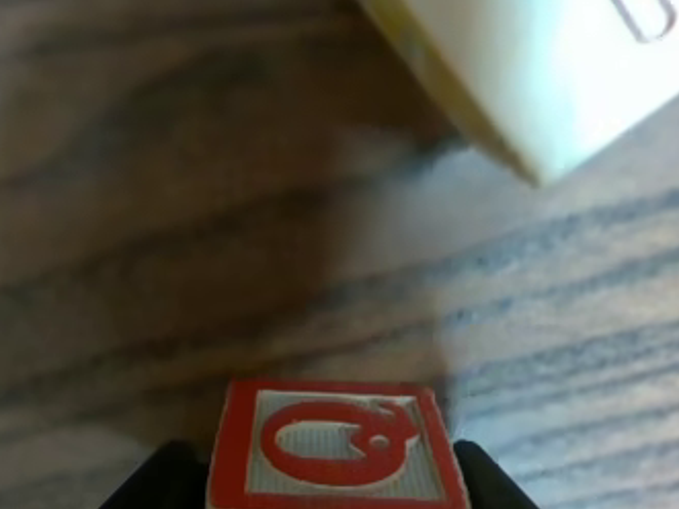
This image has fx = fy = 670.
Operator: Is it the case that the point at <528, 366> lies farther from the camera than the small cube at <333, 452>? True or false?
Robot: True
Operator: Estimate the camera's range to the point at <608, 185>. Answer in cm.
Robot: 9.3cm
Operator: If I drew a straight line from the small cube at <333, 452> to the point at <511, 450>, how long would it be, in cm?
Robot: 3.7cm
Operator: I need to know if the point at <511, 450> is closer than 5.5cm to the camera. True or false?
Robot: False
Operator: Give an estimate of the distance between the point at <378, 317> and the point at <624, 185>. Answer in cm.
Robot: 3.9cm
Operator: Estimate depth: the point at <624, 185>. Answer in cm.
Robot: 9.3cm
